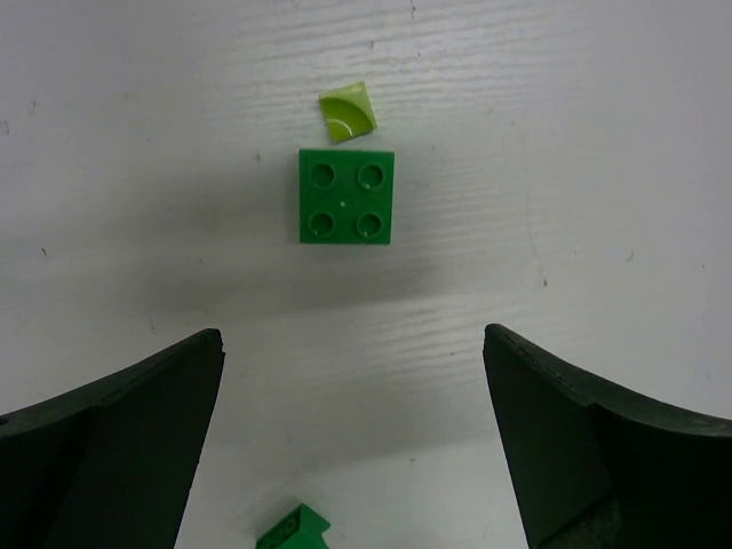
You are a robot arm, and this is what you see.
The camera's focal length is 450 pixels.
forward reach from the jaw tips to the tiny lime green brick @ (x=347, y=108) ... 2.4 inches
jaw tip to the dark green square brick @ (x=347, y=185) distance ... 1.9 inches
